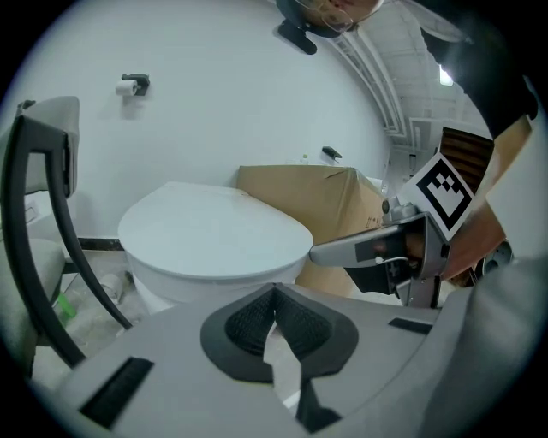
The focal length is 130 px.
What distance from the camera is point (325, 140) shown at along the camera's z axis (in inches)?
48.69

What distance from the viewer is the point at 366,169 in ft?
6.579

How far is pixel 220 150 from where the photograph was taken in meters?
0.772

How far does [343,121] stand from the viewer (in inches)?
50.69

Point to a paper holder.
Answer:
[130,85]

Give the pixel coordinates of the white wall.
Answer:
[223, 93]

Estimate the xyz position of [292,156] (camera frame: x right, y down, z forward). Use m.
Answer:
(0.179, -0.570, 1.092)

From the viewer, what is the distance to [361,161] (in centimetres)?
180.4

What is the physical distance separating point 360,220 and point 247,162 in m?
0.836

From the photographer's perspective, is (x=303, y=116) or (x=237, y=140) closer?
(x=237, y=140)

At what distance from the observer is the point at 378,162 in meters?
2.276

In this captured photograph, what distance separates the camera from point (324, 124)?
1150mm

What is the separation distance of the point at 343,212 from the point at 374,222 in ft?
0.713

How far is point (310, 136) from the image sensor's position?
3.653ft

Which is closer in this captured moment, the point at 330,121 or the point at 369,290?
the point at 369,290

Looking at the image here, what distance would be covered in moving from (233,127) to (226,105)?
164mm

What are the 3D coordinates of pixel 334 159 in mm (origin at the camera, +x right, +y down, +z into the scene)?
(737, -725, 1380)

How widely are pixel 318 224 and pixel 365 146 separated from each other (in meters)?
2.371
